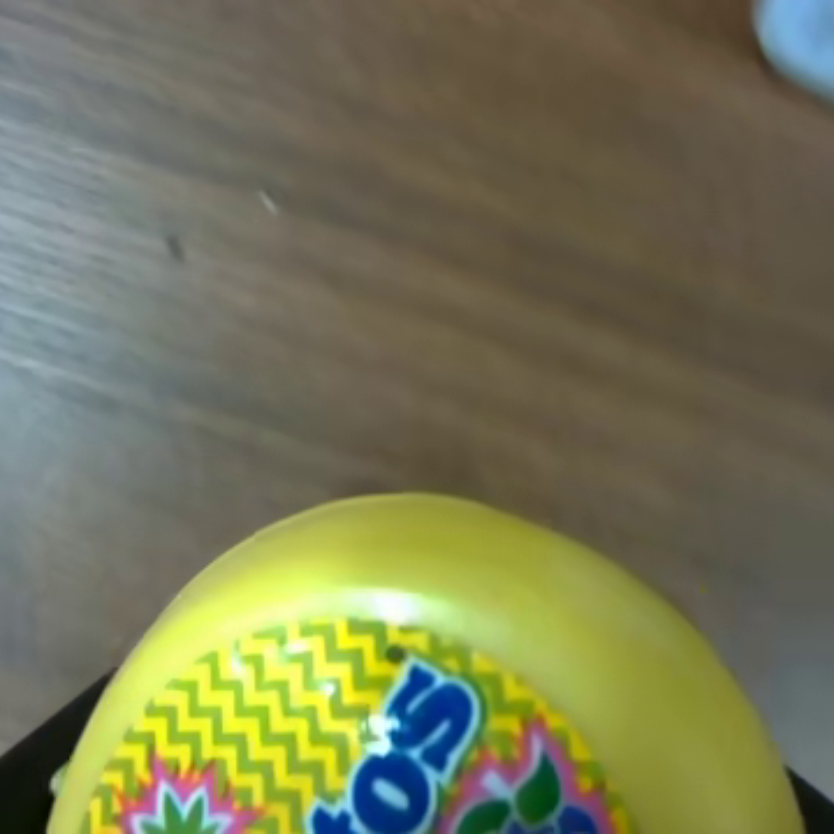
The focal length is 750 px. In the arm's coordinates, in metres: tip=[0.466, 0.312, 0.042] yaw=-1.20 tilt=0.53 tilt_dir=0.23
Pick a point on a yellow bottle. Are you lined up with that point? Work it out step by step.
Yellow bottle: at (411, 672)
Going straight down, the gripper lands at: (394, 690)
Error right in the picture ~ -0.001 m
Error up in the picture ~ 0.011 m
Picture right, in the arm's axes = (cos(yaw), sin(yaw)) = (cos(-1.20), sin(-1.20)) = (0.362, -0.932)
Picture up, in the arm's axes = (-sin(yaw), cos(yaw)) = (0.932, 0.362)
Move = error right * picture right + error up * picture up = -0.001 * (0.362, -0.932) + 0.011 * (0.932, 0.362) = (0.010, 0.005) m
Goal = tip + move = (0.466, 0.312) + (0.010, 0.005) = (0.476, 0.317) m
Distance to move = sqrt(0.010**2 + 0.005**2) = 0.011 m
Lined up (within 0.02 m)? 0.011 < 0.02, so yes
